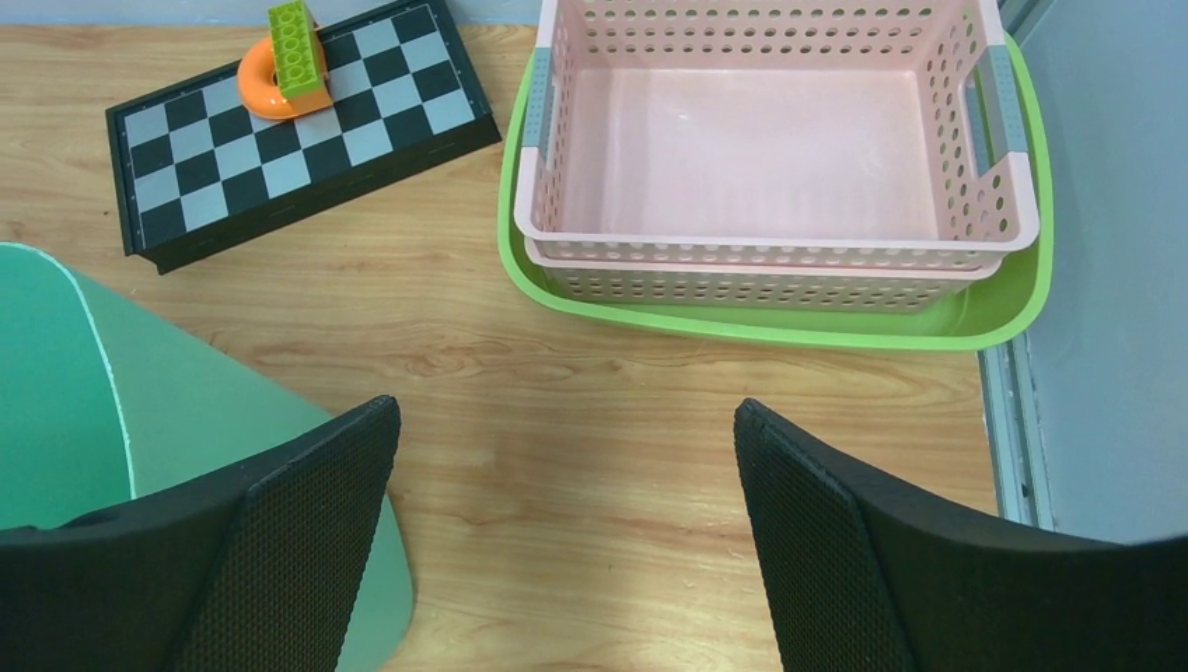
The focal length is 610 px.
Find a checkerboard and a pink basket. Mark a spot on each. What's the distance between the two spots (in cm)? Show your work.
Checkerboard: at (216, 161), depth: about 50.0 cm
Pink basket: at (761, 132), depth: about 46.5 cm
Offset across the image: about 44.6 cm
Depth offset = 50.0 - 46.5 = 3.5 cm
Distance = sqrt(offset across the image^2 + depth offset^2) = sqrt(44.6^2 + 3.5^2) = 44.7 cm
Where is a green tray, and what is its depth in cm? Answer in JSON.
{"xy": [979, 318], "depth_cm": 39.4}
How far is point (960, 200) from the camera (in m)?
0.394
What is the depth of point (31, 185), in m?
0.557
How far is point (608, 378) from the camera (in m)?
0.448
